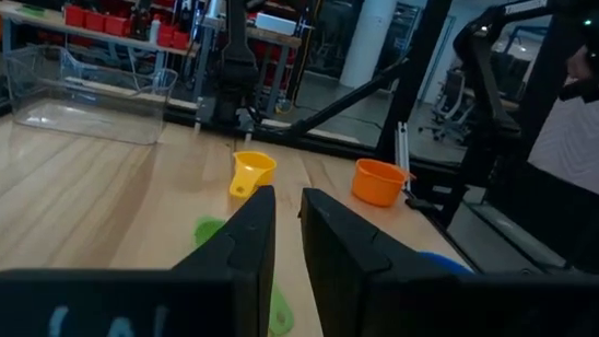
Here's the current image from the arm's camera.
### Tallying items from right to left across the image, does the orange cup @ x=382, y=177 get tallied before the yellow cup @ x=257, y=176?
yes

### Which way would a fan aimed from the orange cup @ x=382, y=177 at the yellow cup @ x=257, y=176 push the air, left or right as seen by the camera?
left

